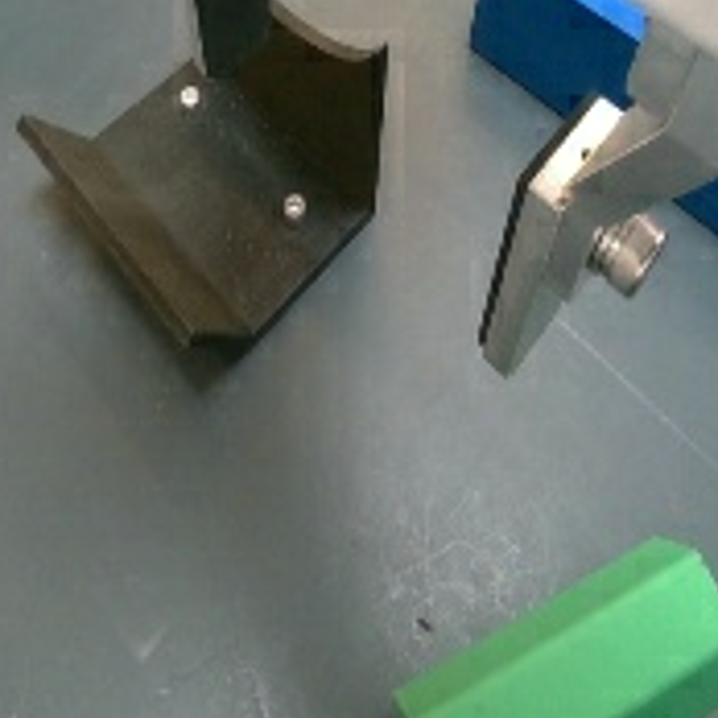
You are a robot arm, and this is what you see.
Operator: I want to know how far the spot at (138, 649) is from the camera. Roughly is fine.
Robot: 22 centimeters
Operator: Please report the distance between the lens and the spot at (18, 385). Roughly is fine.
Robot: 26 centimeters
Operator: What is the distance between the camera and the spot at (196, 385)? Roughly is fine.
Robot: 26 centimeters
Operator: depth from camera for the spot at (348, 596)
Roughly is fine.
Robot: 23 centimeters
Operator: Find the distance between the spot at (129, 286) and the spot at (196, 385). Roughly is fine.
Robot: 5 centimeters
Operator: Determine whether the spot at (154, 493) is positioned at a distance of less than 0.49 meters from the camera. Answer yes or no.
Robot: Yes
